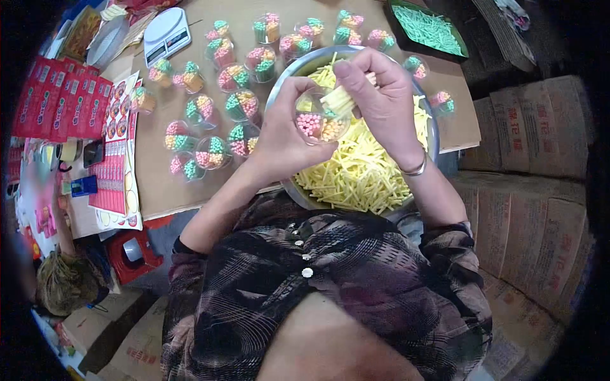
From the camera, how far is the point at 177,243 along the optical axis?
27.3 centimetres

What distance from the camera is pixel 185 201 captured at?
0.372 meters

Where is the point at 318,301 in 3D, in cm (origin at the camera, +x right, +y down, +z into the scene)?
(1.4, 11.4, 17.5)

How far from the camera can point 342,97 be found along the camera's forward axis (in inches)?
6.26

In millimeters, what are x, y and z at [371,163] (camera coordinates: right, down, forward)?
(110, -43, 305)

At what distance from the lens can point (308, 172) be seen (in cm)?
32.8

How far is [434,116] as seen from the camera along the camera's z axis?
31.6 cm

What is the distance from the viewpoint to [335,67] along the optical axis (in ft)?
0.433

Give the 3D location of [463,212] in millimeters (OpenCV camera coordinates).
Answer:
(256, 36, 235)

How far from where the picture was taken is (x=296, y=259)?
192mm

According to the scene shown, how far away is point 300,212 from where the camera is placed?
292 millimetres

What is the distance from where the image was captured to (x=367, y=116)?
155 millimetres
